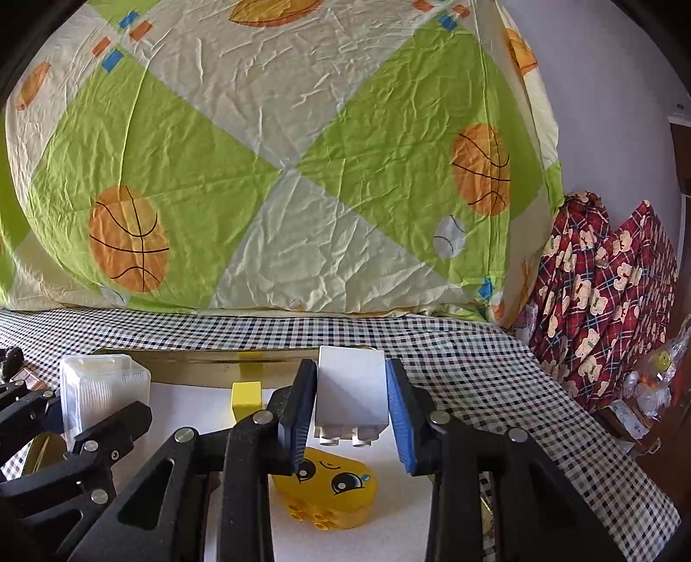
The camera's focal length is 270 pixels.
How far off is the yellow face block at [331, 488] from whoever took this picture in centimeters? Roughly is fine. Leave out the unit.

12

How far off is the basketball-print quilt at [259, 172] from whoever took this picture in centimeters? Roughly is fine. Leave out the unit.

30

How far off is the small yellow cube at [245, 397] from whoever took this picture in centimeters? Roughly is fine. Leave out the unit.

19

How far off is the point at [342, 324] from whoever took this picture in centimeters? Roughly is fine. Leave out the unit.

38

How far off is the white toy block at [350, 395] from whoever took this picture in centimeters? Roughly is fine. Leave out the unit.

11

